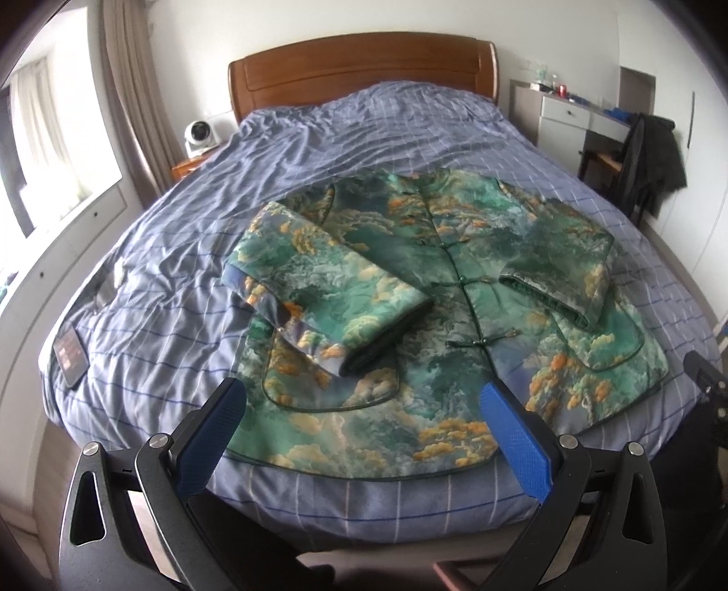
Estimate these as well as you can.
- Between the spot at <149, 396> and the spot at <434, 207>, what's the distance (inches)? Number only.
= 22.3
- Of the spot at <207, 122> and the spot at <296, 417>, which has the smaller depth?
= spot at <296, 417>
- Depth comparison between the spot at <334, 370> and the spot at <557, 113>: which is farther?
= spot at <557, 113>
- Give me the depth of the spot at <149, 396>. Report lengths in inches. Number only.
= 10.9
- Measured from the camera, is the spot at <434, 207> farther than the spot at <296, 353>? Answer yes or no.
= Yes.
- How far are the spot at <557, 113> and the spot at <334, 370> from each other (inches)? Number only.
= 77.0
